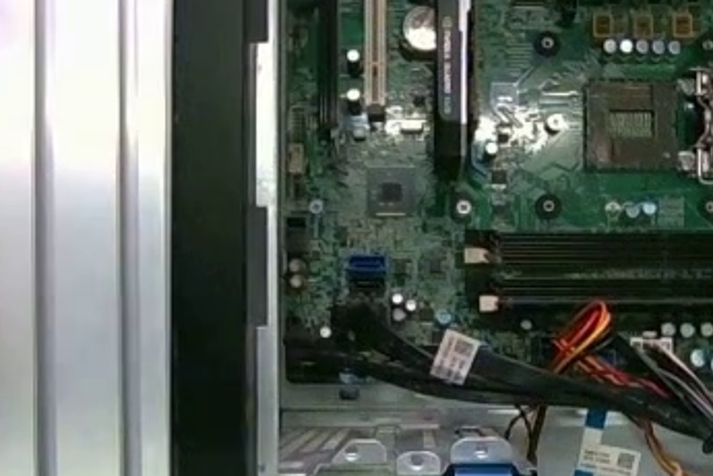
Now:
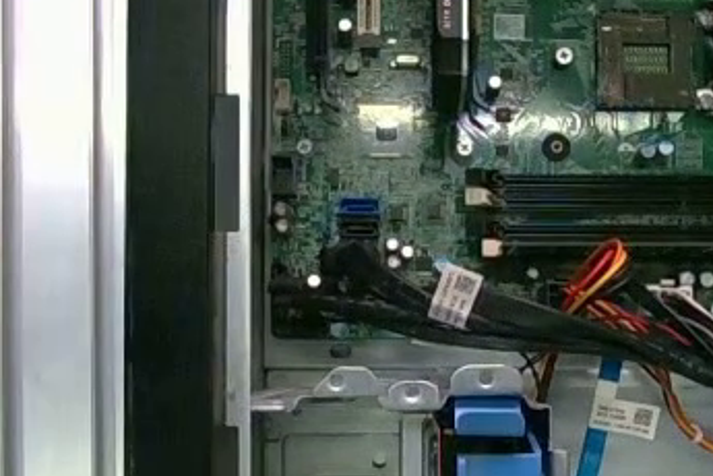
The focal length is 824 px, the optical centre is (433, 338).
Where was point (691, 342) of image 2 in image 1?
[668, 394]
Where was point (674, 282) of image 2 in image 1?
[656, 333]
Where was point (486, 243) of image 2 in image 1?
[483, 299]
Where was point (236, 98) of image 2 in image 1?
[264, 209]
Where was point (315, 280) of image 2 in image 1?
[326, 331]
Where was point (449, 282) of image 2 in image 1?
[449, 345]
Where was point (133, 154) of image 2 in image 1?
[176, 261]
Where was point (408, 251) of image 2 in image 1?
[411, 304]
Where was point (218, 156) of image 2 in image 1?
[249, 261]
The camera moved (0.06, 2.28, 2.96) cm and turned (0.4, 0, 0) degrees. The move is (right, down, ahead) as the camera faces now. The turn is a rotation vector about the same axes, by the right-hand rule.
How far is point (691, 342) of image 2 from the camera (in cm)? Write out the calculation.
In image 1: (668, 394)
Lens distortion: small
With the camera's turn undone = (668, 394) rotated by (-0.4, 0, 0) degrees = (668, 400)
Shift in y = 400 - 342 = 58 px
Pixels from centre = 400 - 338 = 62 px
Depth = (focal length * move down - pixels from centre * move ahead) / shift = (824 * 2.28 - 62 * 2.96) / 58 = (1878.72 - 183.52) / 58 = 1695.2 / 58 = 29.2 cm
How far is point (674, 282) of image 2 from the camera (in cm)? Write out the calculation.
In image 1: (656, 333)
Lens distortion: small
With the camera's turn undone = (656, 333) rotated by (-0.4, 0, 0) degrees = (656, 339)
Shift in y = 339 - 282 = 57 px
Pixels from centre = 339 - 338 = 1 px
Depth = (focal length * move down - pixels from centre * move ahead) / shift = (824 * 2.28 - 1 * 2.96) / 57 = (1878.72 - 2.96) / 57 = 1875.76 / 57 = 32.9 cm
